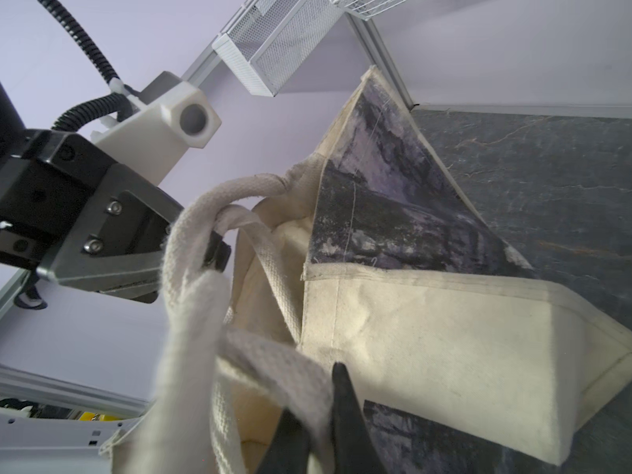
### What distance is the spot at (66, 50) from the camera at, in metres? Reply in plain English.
The spot at (66, 50) sits 0.418 metres from the camera.

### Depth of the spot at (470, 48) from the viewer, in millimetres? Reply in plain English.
The range from the camera to the spot at (470, 48) is 452 millimetres.

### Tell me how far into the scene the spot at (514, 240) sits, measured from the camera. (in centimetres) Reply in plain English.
The distance from the camera to the spot at (514, 240) is 34.8 centimetres.

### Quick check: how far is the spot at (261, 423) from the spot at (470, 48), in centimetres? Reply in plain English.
The distance of the spot at (261, 423) from the spot at (470, 48) is about 58.9 centimetres.

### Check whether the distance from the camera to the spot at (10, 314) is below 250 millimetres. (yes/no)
No.

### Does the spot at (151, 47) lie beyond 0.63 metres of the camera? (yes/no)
No.

